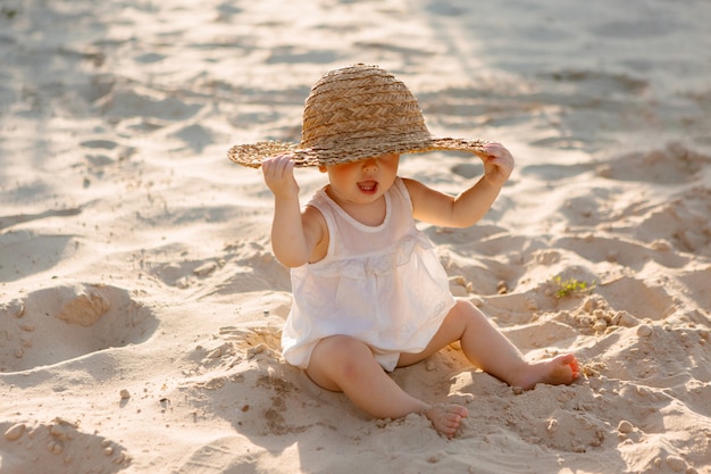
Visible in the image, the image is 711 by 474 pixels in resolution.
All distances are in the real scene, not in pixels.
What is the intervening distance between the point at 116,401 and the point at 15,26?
514 centimetres

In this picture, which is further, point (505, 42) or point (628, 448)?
point (505, 42)

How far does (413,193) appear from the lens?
286 cm

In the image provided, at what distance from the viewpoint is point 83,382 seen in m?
2.68

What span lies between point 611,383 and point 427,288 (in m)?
0.63

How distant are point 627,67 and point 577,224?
2505mm

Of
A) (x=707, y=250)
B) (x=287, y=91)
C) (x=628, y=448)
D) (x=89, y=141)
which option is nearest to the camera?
(x=628, y=448)

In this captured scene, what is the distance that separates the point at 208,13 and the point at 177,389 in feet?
17.8

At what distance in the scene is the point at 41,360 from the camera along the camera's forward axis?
2812 millimetres

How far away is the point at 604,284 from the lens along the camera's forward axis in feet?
11.0

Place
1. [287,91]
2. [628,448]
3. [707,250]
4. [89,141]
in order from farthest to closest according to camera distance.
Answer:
[287,91] → [89,141] → [707,250] → [628,448]

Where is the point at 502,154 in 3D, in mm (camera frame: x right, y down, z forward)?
(450, -254, 2713)

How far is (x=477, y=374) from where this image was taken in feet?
9.10

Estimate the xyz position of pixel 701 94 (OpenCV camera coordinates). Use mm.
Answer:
(2151, -883, 5516)

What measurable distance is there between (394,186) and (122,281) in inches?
44.6

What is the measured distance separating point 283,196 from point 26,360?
104 cm

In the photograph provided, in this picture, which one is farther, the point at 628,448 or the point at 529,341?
the point at 529,341

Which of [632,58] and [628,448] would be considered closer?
[628,448]

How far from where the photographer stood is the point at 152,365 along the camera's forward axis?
9.13 ft

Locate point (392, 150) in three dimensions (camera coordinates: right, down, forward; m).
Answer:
(0.10, -0.24, 2.48)

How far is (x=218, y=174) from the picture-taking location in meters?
4.40

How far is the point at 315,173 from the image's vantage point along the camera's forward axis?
4.45 m

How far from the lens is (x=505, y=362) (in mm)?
2738
